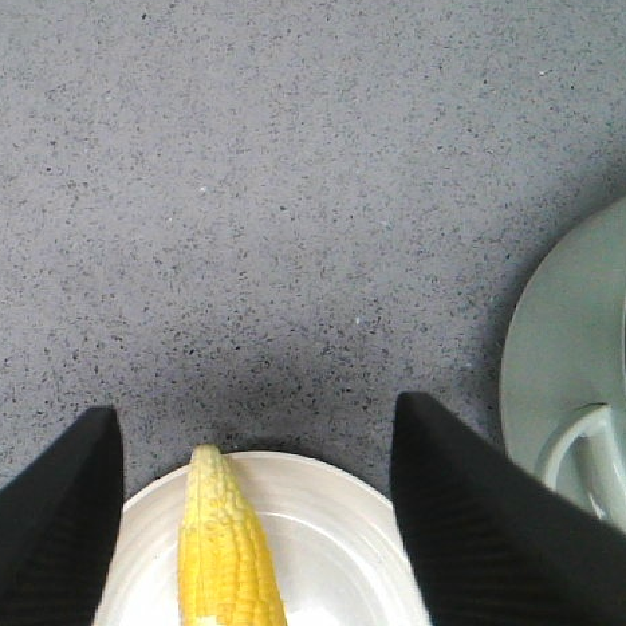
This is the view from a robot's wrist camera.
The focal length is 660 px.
The in-plane displacement between the gripper axis and the white plate at (342, 565) amounts to 4.7 centimetres right and 18.0 centimetres down.
Along the tool axis, the white plate at (342, 565) sits beyond the tool tip by 15.1 centimetres.
